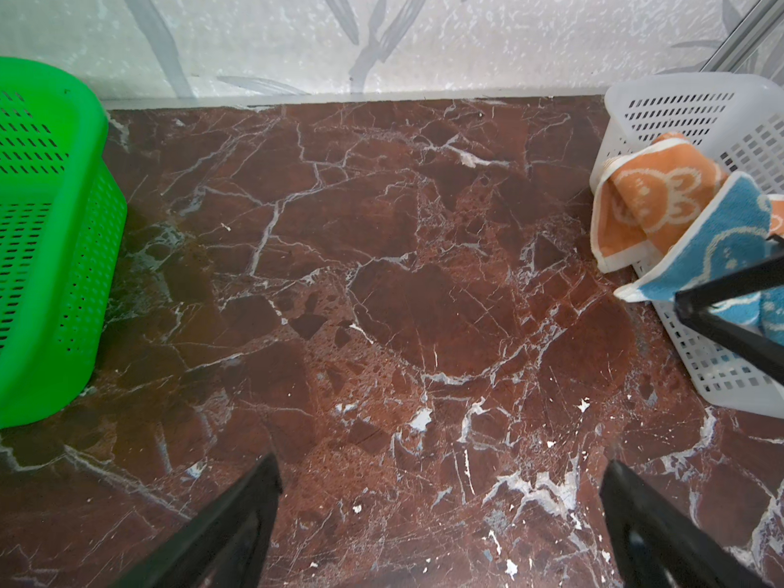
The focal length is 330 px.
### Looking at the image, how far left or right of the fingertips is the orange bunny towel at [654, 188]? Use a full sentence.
The horizontal offset in the image from the tool tip to the orange bunny towel at [654, 188] is 165 millimetres to the right.

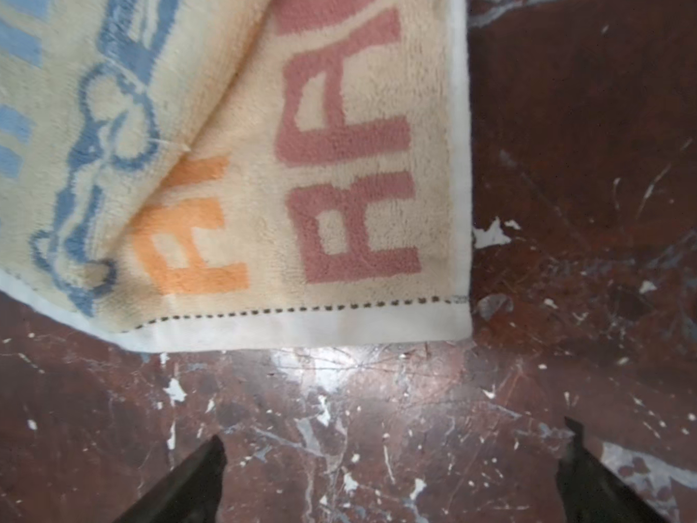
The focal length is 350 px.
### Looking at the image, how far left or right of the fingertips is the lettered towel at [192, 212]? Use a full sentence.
The horizontal offset in the image from the tool tip to the lettered towel at [192, 212] is 66 millimetres to the left.

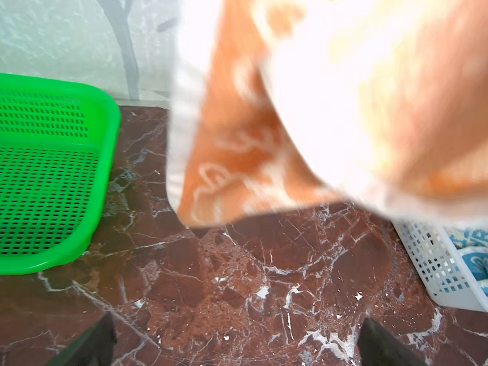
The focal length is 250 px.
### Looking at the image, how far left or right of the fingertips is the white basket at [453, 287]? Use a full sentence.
The horizontal offset in the image from the tool tip to the white basket at [453, 287] is 321 millimetres to the right.

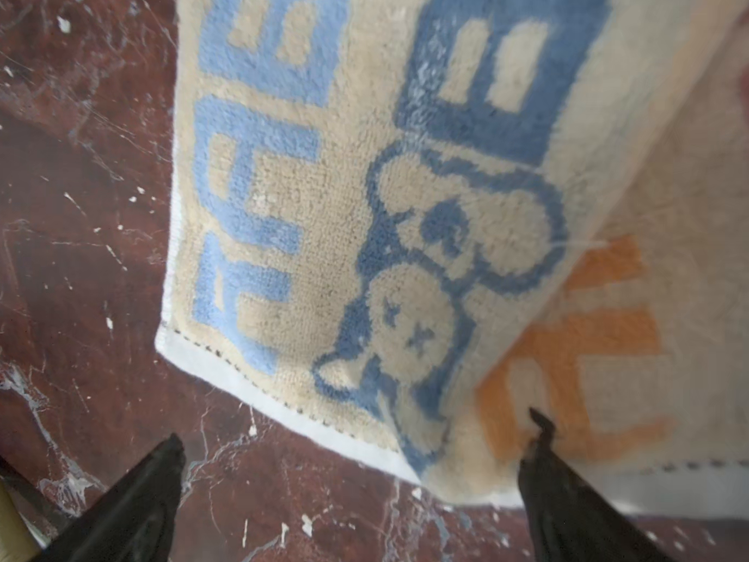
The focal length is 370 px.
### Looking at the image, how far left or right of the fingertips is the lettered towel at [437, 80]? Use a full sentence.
The horizontal offset in the image from the tool tip to the lettered towel at [437, 80] is 23 millimetres to the right.

